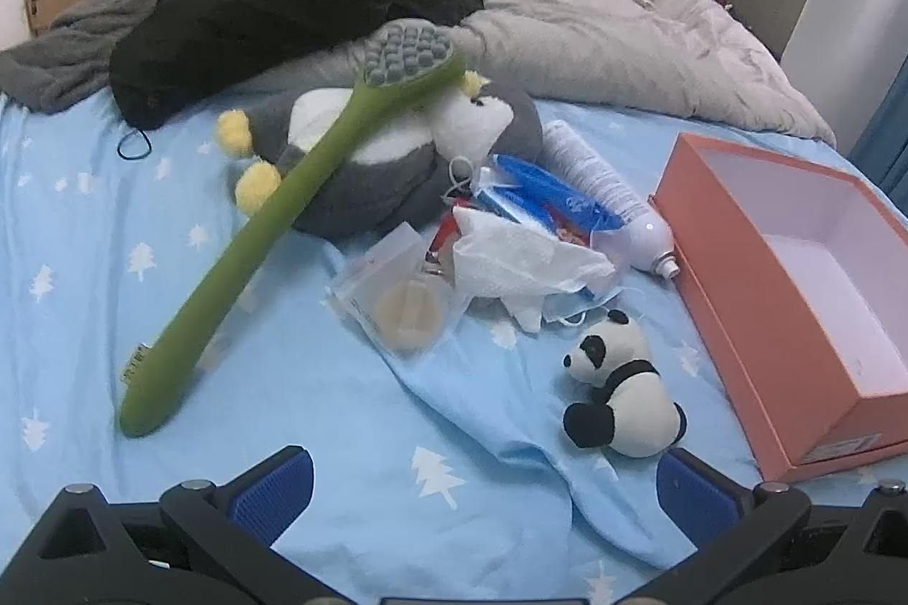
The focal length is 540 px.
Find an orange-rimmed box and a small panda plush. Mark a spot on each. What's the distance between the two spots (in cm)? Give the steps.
Orange-rimmed box: at (764, 290), depth ≈ 39.1 cm
Small panda plush: at (632, 416), depth ≈ 34.8 cm
Difference in the image plane ≈ 15.4 cm
Depth difference = 39.1 - 34.8 = 4.3 cm
Straight-line distance = √(difference in the image plane² + depth difference²) = √(15.4² + 4.3²) = 16.0 cm
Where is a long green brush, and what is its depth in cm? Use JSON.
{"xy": [409, 57], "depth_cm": 42.9}
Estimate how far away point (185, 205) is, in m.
0.46
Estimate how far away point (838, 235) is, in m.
0.62
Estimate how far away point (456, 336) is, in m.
0.42
